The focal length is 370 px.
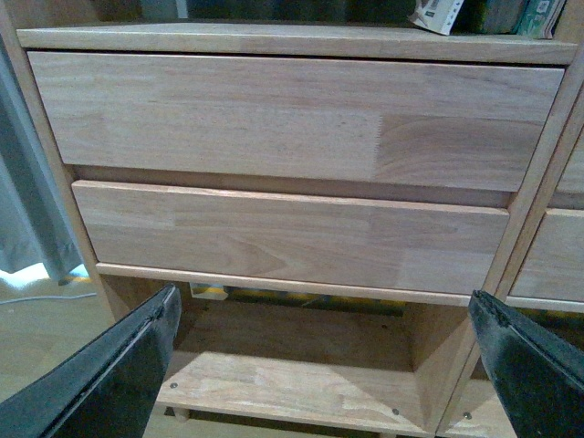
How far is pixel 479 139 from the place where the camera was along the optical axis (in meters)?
0.38

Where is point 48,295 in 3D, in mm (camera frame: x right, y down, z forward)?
(-750, 220, 1115)

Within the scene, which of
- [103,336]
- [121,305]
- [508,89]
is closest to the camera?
[103,336]

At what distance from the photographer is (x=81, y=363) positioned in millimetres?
69

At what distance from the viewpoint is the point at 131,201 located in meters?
0.47

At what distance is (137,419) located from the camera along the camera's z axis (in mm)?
81

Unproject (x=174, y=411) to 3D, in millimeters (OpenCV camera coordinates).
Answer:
(-248, 399, 767)

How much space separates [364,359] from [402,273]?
406 millimetres

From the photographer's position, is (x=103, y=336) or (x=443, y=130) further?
(x=443, y=130)

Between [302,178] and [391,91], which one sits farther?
[302,178]

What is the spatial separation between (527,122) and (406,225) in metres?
0.16

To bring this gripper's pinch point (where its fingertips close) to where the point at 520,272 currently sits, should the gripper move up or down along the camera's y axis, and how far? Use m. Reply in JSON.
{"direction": "down", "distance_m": 0.041}

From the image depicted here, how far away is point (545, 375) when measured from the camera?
75 mm

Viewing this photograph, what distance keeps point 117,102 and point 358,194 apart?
293 mm

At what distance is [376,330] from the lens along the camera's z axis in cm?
88.3

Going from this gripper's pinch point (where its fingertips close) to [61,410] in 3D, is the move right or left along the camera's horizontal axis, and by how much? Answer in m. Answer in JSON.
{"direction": "left", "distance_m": 0.046}

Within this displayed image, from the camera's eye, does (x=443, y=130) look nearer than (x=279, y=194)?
Yes

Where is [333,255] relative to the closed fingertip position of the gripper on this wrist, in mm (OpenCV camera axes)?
(46, 20, 375)

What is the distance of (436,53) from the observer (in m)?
0.34

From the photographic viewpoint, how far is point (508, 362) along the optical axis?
8.5 cm

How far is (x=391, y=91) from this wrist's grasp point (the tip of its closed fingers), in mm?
314

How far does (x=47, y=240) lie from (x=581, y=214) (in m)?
1.24

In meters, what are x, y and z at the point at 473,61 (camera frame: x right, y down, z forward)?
(0.175, -0.157, 0.348)

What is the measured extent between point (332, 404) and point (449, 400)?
21.9 cm

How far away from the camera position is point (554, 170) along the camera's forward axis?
0.39 m

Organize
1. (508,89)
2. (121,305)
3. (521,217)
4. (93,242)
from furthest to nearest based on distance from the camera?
(121,305) → (93,242) → (521,217) → (508,89)

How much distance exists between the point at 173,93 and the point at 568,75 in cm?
38.9
